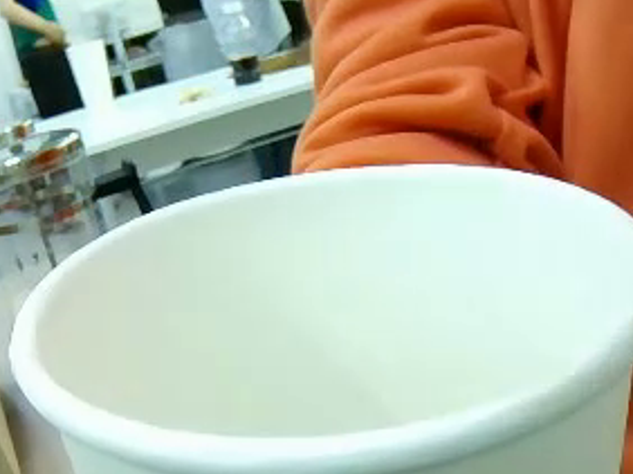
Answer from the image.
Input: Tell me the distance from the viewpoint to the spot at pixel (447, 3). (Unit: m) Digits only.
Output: 0.307
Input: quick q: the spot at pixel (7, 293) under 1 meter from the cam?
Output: Yep.
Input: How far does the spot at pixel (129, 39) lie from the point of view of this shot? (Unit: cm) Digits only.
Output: 505.9
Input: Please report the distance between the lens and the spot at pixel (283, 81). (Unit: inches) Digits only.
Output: 69.2
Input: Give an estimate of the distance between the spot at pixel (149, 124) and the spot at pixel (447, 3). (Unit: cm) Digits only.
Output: 128.0
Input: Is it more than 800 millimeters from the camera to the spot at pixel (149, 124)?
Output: Yep.
